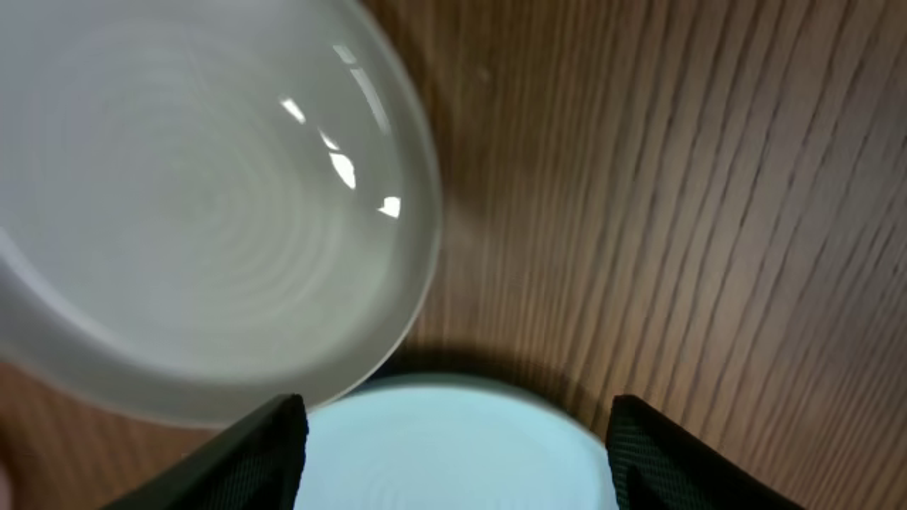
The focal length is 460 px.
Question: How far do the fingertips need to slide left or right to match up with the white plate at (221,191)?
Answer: 8.2 centimetres to the left, approximately.

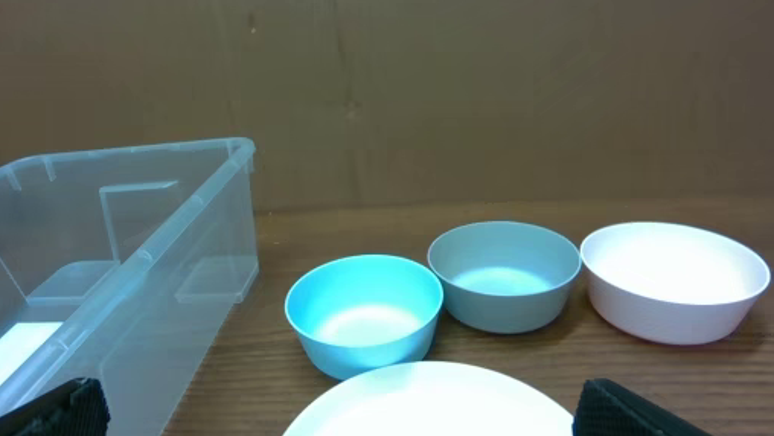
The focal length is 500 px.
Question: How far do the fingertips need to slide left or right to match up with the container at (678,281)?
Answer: 28.1 centimetres to the right, approximately.

